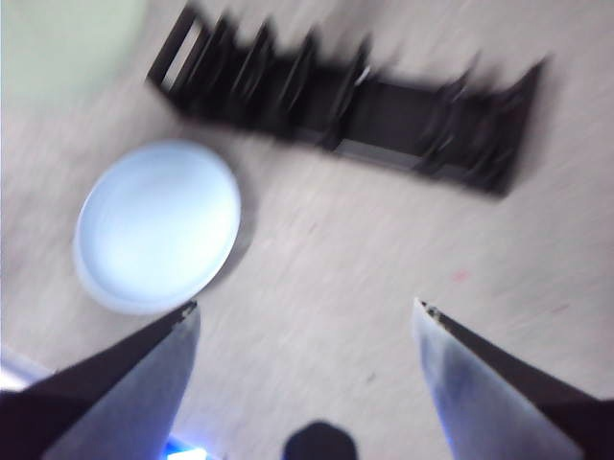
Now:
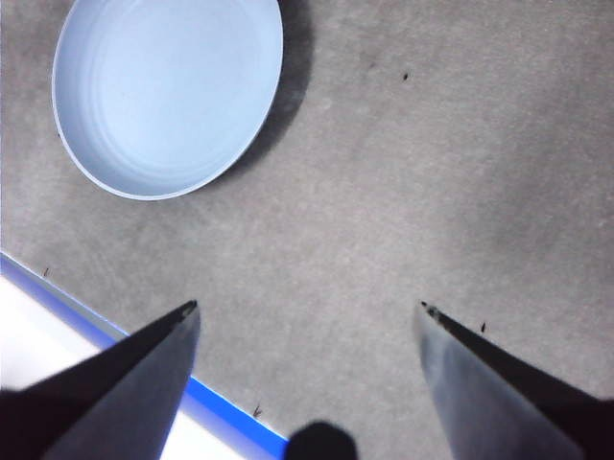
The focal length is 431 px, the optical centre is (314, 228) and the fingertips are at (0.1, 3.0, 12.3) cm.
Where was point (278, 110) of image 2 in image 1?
[236, 248]
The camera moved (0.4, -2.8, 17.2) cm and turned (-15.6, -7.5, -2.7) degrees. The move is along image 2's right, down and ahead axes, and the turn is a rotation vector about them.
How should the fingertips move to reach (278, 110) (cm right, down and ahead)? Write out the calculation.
Same point in image 1: (236, 248)
Lens distortion: small
Without the rotation = (236, 248) rotated by (15.6, 7.5, 2.7) degrees = (294, 127)
Disparity in y = 127 - 110 = 17 px
Pixels from centre = 127 - 228 = -101 px
Depth = (focal length * move down - pixels from centre * move ahead) / disparity = (431 * (-2.8) - (-101) * 17.2) / 17 = (-1206.8 - (-1737.2)) / 17 = 530.4 / 17 = 31.2 cm
Right of the camera = (x - centre x) * depth / focal length = (278 - 314) * 31.2 / 431 = -2.6 cm
Down from the camera = (y - centre y) * depth / focal length = (110 - 228) * 31.2 / 431 = -8.5 cm
Offset = (right, down, depth) - fingertips = (-2.6, -8.5, 31.2) - (0.1, 3.0, 12.3) = (-2.7, -11.5, 18.9) cm
Between the fingers? no
